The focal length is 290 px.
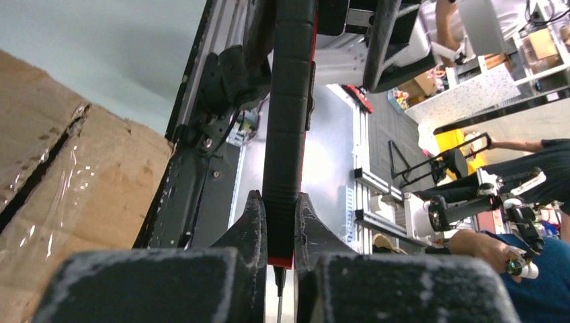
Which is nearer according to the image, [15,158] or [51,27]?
[15,158]

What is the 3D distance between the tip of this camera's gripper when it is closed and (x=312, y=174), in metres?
0.549

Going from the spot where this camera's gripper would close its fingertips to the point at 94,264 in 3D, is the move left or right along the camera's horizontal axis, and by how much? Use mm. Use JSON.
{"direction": "left", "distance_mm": 20}

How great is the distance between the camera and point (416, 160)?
3525 mm

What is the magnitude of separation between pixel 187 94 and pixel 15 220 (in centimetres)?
38.1

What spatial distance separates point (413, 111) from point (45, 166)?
405.4 cm

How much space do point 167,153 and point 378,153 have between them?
2.772 m

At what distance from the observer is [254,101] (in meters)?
0.433

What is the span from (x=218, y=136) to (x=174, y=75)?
128 millimetres

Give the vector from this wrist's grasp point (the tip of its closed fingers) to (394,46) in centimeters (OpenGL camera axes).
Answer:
(7.0, 9.0, -3.1)

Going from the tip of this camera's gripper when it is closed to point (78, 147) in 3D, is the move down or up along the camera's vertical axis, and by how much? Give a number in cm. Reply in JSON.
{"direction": "up", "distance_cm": 2.6}

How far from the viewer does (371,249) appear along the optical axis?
79.0 centimetres

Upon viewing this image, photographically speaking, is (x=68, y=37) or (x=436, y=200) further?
(x=436, y=200)

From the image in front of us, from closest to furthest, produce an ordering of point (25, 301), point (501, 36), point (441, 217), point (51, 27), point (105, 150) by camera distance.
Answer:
1. point (25, 301)
2. point (105, 150)
3. point (51, 27)
4. point (501, 36)
5. point (441, 217)

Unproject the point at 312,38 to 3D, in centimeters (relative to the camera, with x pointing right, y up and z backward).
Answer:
(1.0, 5.1, -12.0)

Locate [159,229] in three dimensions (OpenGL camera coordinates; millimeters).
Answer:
(-181, -95, -408)

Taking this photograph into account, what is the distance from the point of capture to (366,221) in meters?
0.773

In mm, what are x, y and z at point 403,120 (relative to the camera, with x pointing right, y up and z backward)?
(1443, 513, -3567)

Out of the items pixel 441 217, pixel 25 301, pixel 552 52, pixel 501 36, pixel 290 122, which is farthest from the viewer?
pixel 552 52

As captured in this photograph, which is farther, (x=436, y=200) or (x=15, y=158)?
(x=436, y=200)

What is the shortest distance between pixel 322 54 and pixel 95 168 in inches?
13.75

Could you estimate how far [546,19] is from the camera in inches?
126.45

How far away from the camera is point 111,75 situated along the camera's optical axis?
415mm

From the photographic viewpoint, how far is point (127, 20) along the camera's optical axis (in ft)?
1.485

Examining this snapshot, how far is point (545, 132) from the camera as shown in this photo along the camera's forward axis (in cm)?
364.4

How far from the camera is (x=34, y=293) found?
0.150m

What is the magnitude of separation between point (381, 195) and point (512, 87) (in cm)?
351.5
